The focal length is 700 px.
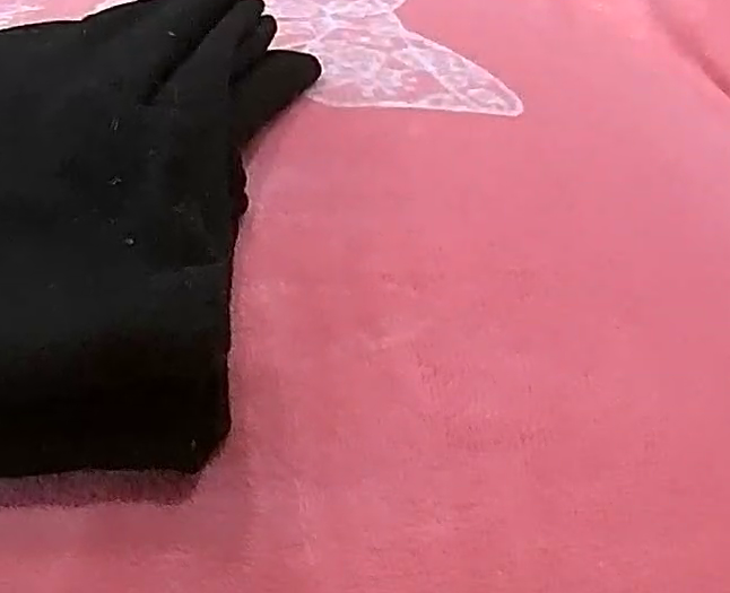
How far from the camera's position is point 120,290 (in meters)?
0.158

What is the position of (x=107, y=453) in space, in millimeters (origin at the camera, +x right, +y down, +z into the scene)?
(-61, 35, 155)

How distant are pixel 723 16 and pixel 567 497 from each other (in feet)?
1.826

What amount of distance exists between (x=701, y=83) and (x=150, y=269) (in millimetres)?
501

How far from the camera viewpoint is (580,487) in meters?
0.178

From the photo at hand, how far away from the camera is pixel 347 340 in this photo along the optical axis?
0.660 ft

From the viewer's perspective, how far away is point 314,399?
0.186 m

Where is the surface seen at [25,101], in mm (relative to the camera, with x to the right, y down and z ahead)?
(-117, -76, 224)

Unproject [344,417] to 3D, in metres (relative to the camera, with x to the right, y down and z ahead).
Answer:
(-0.005, 0.032, 0.183)

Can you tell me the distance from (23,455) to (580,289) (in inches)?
7.10

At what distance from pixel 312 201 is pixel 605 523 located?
0.469 ft

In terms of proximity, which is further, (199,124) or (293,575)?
(199,124)

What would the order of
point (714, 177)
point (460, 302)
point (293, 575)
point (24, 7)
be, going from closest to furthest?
point (293, 575) < point (460, 302) < point (714, 177) < point (24, 7)

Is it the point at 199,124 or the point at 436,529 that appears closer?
the point at 436,529

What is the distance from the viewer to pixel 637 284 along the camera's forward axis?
24.2cm

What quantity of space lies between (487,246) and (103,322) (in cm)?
13.6

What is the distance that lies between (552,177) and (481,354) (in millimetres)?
111

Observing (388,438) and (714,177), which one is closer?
(388,438)

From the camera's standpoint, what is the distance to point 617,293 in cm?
23.6

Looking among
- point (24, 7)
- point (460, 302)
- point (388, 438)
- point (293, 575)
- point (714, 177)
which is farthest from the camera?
point (24, 7)

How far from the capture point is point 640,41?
1.869 ft

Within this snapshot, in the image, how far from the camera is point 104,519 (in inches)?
6.09

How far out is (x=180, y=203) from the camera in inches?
7.17
